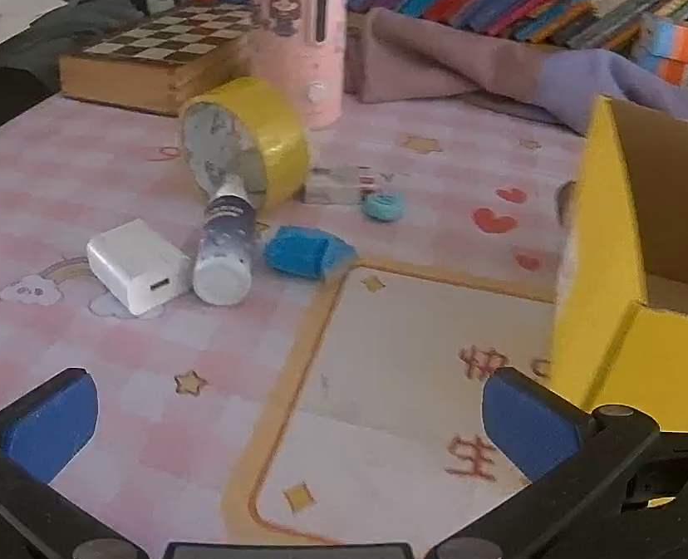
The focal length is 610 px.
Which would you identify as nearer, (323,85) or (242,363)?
(242,363)

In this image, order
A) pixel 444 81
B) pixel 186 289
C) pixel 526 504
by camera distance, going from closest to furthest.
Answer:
1. pixel 526 504
2. pixel 186 289
3. pixel 444 81

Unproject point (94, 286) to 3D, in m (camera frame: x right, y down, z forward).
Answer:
(-0.152, 0.006, 0.359)

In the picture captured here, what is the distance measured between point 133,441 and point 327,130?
0.360m

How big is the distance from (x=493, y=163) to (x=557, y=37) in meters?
0.309

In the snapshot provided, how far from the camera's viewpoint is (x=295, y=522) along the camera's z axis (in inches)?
9.86

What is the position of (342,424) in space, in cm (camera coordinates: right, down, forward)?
(0.0, 7.0, 29.6)

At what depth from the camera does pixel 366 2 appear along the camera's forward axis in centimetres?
74.4

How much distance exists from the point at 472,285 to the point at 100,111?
398 millimetres

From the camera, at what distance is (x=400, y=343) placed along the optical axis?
0.345 m

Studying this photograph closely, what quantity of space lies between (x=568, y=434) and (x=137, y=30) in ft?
2.190

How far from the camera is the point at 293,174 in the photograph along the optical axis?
0.411 m

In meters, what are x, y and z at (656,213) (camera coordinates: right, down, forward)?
(0.211, -0.041, 0.381)

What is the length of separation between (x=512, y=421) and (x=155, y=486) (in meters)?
0.187

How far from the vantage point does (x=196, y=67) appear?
56.1cm

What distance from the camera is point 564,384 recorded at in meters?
0.278

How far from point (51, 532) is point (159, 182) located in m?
0.431

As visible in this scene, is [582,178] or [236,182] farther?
[236,182]

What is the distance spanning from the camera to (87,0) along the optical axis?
627mm

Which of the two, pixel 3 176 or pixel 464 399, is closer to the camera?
pixel 464 399

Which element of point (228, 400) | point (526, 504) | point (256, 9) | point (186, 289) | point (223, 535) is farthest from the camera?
point (256, 9)

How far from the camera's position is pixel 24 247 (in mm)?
380

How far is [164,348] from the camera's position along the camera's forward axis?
12.78 inches
